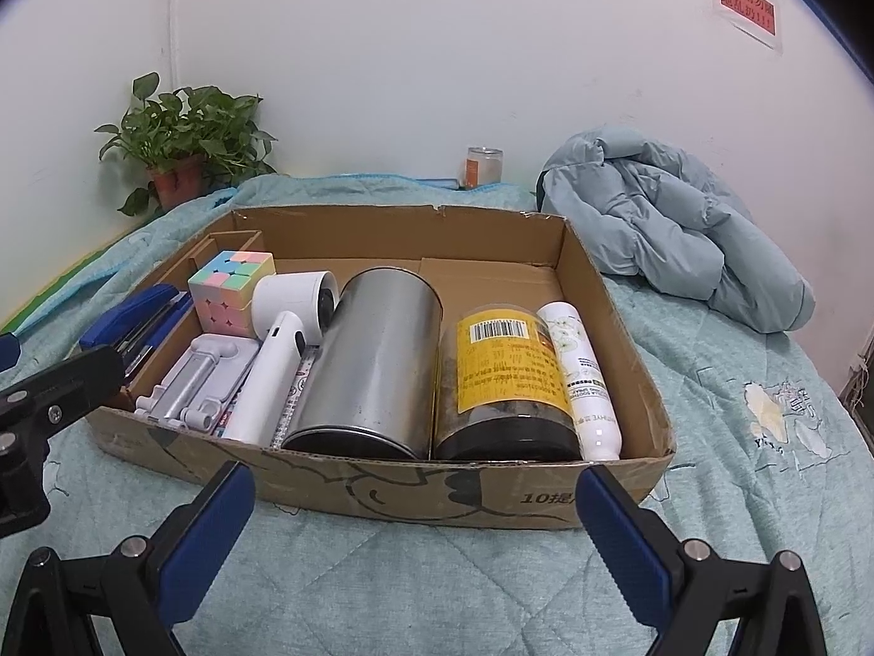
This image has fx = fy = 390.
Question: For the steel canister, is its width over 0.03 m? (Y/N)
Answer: Y

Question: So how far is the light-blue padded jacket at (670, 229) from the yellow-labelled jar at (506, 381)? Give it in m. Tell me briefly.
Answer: Just about 0.404 m.

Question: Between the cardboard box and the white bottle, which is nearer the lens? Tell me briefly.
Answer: The cardboard box sits closer.

